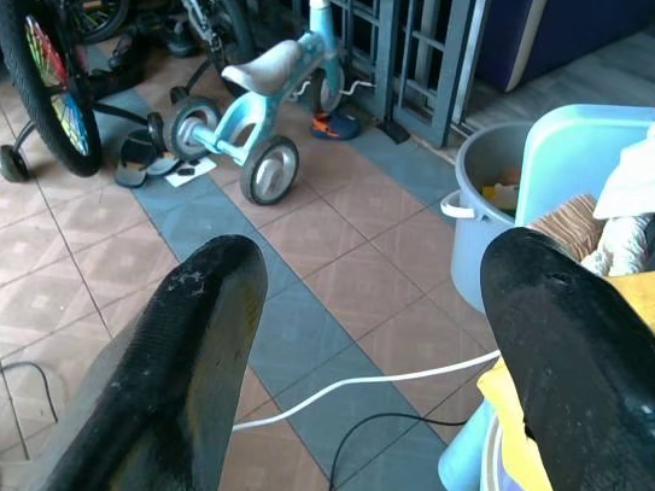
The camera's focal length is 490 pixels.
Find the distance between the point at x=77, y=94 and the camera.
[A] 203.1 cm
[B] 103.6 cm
B
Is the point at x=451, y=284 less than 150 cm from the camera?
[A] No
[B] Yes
B
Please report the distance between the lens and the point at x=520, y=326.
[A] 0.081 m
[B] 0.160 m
A
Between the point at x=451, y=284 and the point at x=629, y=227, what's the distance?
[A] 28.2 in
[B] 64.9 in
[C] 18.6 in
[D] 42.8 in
A
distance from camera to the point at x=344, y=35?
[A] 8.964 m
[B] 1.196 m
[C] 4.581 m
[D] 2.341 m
B
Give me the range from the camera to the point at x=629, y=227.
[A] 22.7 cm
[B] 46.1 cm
A
